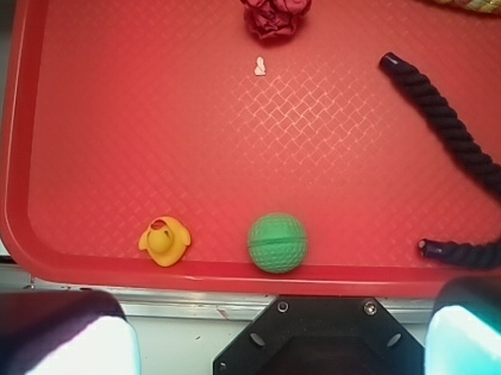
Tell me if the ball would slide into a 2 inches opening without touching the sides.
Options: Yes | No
Yes
